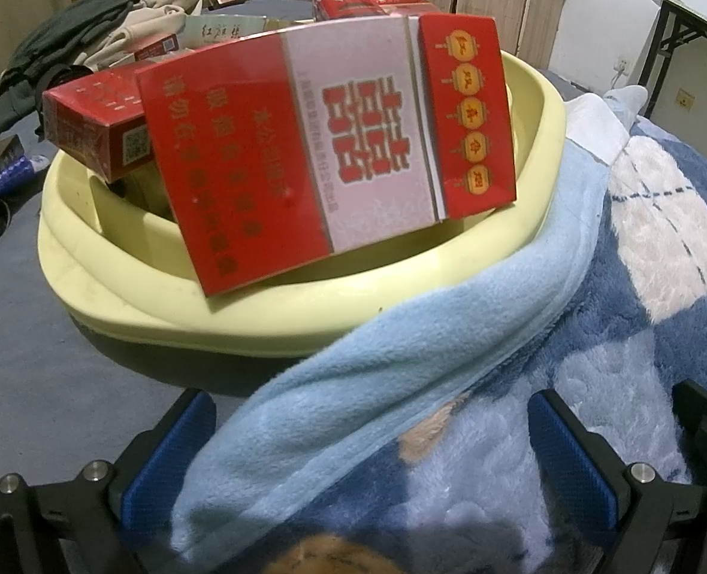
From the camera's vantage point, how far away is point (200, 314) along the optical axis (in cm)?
8.2

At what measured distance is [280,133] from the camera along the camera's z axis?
2.93 inches

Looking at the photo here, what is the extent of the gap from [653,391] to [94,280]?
0.592ft

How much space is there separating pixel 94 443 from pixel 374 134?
123 millimetres

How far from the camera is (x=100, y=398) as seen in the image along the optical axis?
0.097 metres

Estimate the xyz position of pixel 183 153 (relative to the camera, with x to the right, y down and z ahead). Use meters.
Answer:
(-0.036, -0.028, 0.068)

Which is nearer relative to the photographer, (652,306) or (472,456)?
(472,456)

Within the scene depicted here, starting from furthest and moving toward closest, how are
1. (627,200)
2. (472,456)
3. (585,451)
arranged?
(627,200) > (472,456) > (585,451)

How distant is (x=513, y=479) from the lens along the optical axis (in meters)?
0.082

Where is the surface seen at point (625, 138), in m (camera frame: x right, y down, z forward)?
(0.162, -0.090, 0.163)

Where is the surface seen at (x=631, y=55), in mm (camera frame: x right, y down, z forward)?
(1320, -1124, 1123)

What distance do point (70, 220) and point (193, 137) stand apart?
0.242ft

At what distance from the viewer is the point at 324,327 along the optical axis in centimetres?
8.2

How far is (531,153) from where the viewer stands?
12.5 centimetres

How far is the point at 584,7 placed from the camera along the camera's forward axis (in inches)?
45.20

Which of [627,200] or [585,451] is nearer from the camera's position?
[585,451]

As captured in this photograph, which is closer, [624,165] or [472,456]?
[472,456]

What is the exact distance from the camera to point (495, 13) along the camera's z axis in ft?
3.984

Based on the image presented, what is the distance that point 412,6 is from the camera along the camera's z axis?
0.360 ft

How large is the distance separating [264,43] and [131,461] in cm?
9.8

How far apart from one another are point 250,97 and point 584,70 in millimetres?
2064

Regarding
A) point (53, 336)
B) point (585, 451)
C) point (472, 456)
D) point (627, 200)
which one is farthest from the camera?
point (627, 200)

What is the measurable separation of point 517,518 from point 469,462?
21 mm
